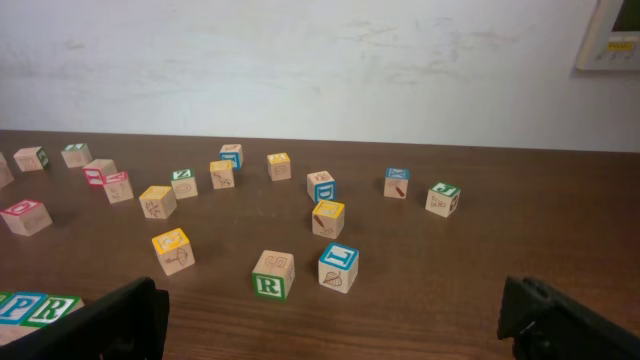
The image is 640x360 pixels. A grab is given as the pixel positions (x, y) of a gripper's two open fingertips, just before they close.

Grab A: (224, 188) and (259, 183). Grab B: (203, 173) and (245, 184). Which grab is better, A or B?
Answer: B

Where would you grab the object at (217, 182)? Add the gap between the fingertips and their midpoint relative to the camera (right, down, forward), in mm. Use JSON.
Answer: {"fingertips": [[205, 181], [240, 176]], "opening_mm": 52, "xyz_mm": [-144, 0, 501]}

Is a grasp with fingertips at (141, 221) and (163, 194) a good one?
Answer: Yes

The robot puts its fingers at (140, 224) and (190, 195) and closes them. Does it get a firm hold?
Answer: Yes

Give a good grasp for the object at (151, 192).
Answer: [[132, 208], [187, 207]]

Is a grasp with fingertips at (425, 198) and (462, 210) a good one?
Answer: Yes

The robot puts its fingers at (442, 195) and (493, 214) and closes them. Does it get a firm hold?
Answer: No

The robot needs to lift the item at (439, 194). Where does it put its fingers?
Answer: [[423, 198], [461, 213]]

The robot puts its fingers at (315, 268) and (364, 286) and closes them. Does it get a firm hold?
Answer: Yes

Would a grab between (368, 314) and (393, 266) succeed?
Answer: No

